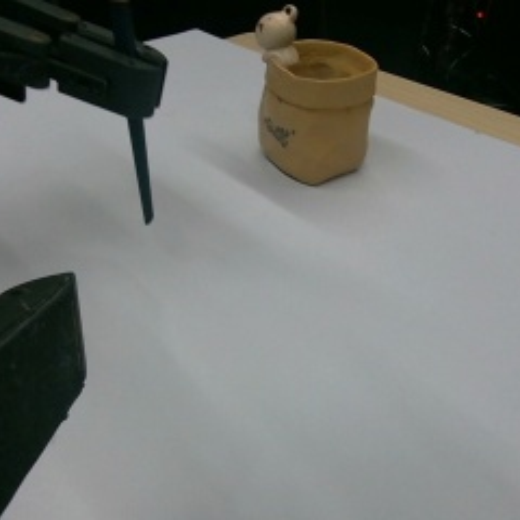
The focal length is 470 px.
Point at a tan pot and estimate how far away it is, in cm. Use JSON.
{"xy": [317, 92], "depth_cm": 28.7}
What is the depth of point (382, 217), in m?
0.304
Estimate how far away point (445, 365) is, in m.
0.217
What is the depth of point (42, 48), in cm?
17.7
